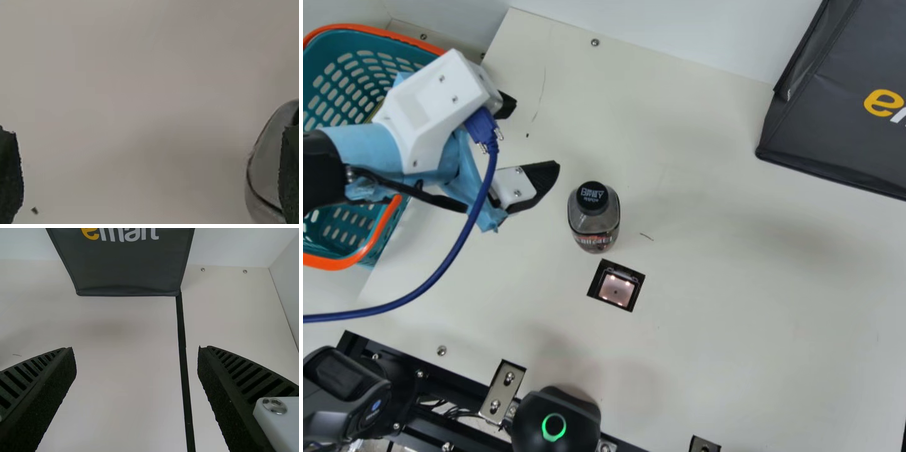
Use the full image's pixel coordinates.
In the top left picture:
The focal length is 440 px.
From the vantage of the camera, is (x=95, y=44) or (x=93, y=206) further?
(x=95, y=44)

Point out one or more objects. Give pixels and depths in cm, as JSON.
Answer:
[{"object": "bottle", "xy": [270, 171], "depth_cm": 22.9}]

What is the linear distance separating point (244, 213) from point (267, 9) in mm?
194

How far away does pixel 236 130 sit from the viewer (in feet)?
1.222

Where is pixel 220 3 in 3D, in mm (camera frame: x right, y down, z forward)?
(69, -106, 424)

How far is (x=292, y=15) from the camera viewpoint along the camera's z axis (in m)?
0.406

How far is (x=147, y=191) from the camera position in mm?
365

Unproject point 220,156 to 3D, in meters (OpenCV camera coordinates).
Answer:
(0.059, 0.037, 0.366)

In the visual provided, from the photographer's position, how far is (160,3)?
1.427 ft

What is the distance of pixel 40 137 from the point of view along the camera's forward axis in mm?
399

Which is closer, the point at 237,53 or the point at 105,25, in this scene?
the point at 237,53

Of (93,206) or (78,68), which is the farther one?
(78,68)

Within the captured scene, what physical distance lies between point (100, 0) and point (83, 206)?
0.206 m

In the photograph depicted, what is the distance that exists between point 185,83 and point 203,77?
1.7 cm

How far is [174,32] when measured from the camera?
16.52 inches

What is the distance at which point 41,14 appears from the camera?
45.2cm

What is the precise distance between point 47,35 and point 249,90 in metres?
0.205

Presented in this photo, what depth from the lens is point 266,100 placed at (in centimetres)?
37.8
